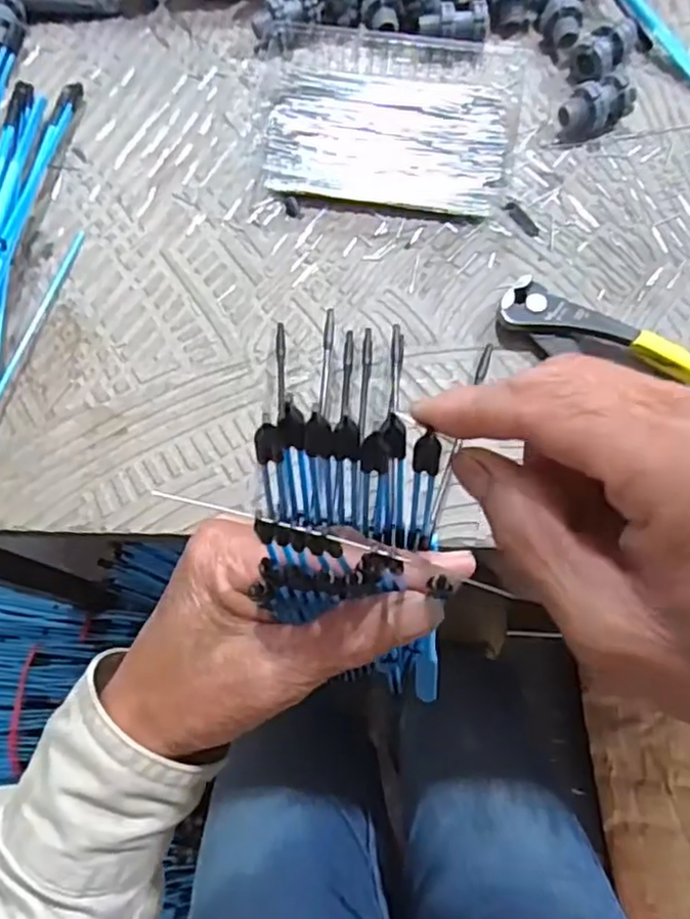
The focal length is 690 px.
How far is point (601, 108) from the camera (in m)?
0.362
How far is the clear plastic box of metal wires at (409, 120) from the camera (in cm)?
38.7
